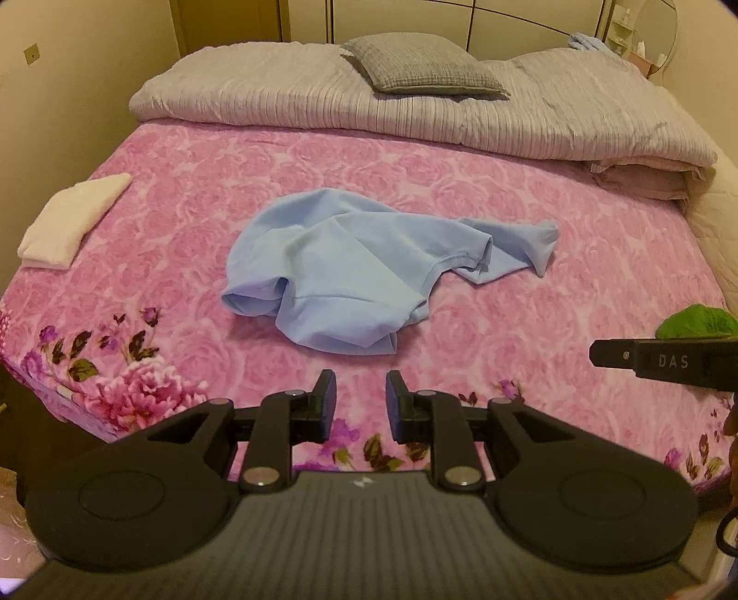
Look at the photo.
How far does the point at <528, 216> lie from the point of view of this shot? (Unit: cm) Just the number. 70.5
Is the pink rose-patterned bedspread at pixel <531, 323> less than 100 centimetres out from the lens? Yes
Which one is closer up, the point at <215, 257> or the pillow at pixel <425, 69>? point at <215, 257>
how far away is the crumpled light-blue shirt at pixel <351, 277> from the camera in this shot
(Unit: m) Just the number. 0.512
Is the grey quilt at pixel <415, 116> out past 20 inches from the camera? Yes
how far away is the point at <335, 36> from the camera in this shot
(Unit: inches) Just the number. 67.9
